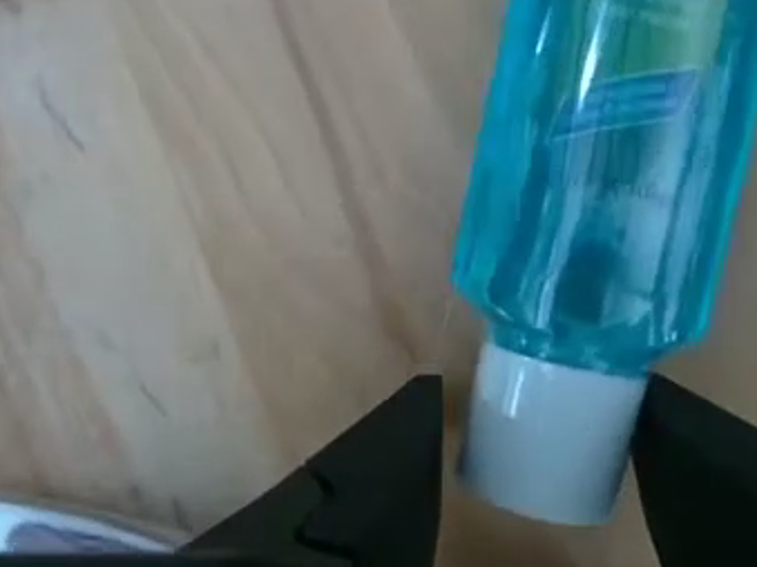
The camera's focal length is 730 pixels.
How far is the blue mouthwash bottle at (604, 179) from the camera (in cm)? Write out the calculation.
True span ≈ 3.3 cm
Opposite edges: (474, 150), (735, 208)
Span in the image = √((735 - 474)² + (208 - 150)²) = 267 px
Distance from the camera = focal length × true span / span in the image = 730 × 3.3 / 267 = 9.0 cm
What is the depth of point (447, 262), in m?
0.109
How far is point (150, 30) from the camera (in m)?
0.112
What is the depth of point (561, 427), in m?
0.088
